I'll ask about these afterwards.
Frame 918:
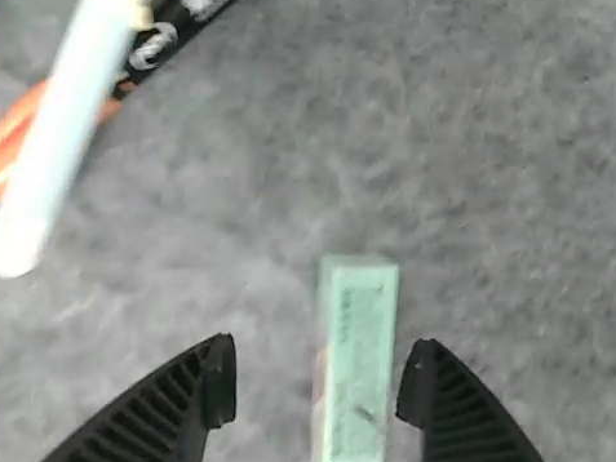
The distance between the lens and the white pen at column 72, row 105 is 13 centimeters.
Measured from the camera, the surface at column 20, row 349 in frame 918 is 16 centimeters away.
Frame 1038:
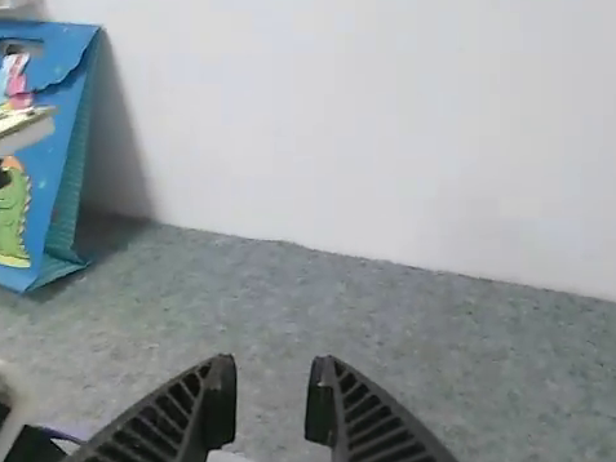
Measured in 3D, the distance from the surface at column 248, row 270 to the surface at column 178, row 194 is 16 centimeters.
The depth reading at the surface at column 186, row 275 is 56 centimeters.
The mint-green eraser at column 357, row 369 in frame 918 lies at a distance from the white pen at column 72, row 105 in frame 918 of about 9 centimeters.
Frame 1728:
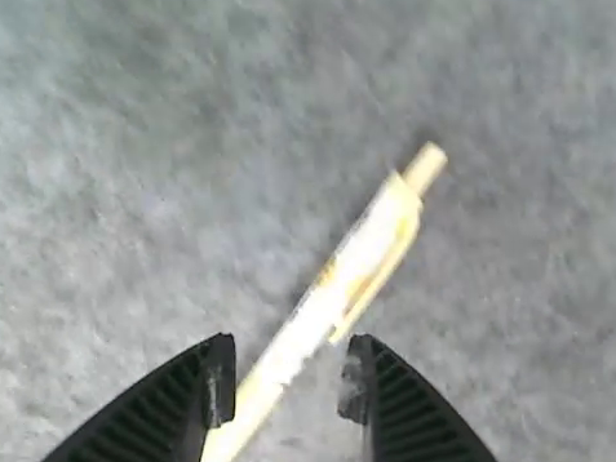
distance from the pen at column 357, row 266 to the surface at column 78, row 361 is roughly 9 centimeters
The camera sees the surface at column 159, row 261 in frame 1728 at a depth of 16 centimeters.
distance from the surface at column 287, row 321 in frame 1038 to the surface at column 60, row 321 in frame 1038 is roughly 21 centimeters
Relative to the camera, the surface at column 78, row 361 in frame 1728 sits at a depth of 17 centimeters.
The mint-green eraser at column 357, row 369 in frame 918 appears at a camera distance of 15 centimeters.
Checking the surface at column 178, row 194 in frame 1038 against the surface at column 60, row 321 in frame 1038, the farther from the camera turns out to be the surface at column 178, row 194 in frame 1038.
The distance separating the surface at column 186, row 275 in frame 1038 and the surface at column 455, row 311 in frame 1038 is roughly 25 centimeters.
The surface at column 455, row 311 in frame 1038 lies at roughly 47 centimeters from the camera.
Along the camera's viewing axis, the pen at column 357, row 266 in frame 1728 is 16 centimeters out.
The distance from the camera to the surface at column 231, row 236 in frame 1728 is 16 centimeters.
